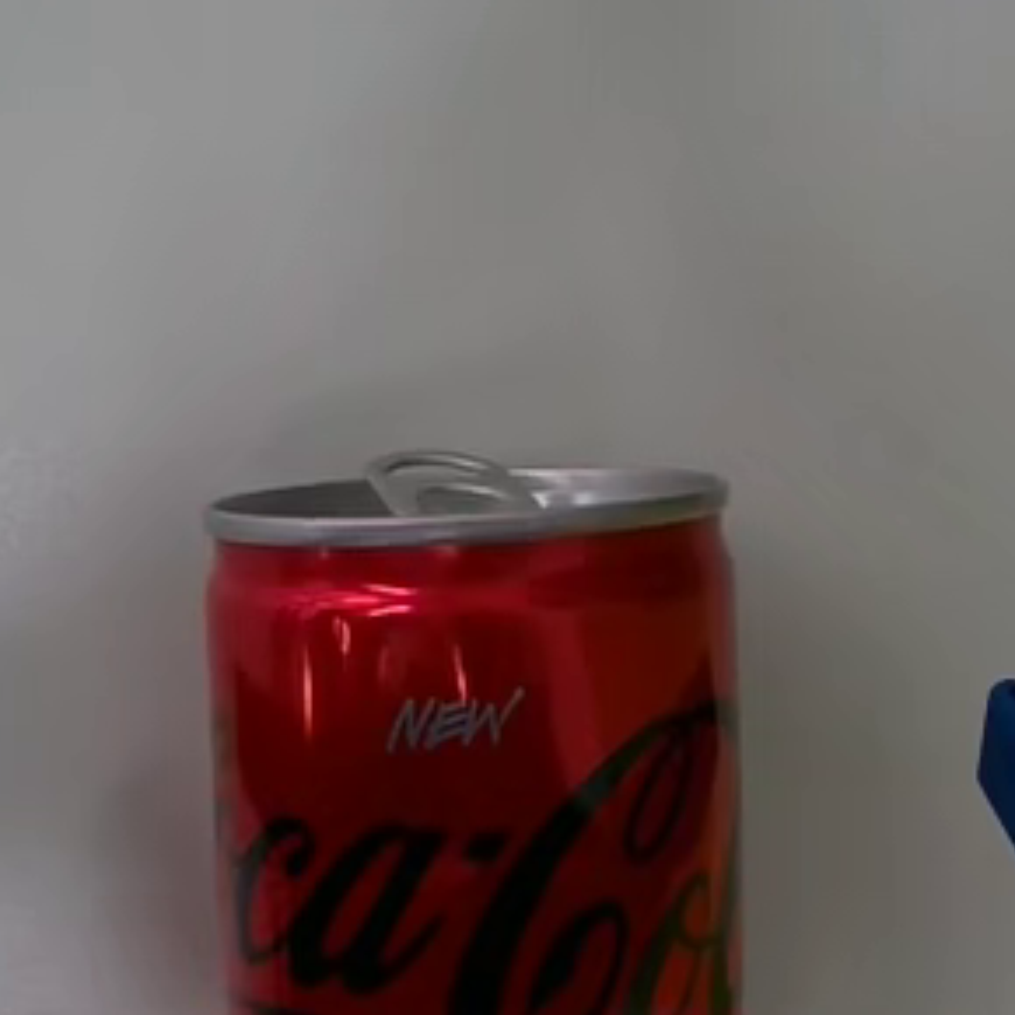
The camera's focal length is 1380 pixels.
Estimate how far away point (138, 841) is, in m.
0.16
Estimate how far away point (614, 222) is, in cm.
17.0
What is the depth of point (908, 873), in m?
0.17
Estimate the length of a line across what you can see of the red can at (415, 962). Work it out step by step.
Real size ≈ 4.6 cm
Edges: (234, 971), (740, 946)
Apparent size = √((740 - 234)² + (971 - 946)²) = 507 px
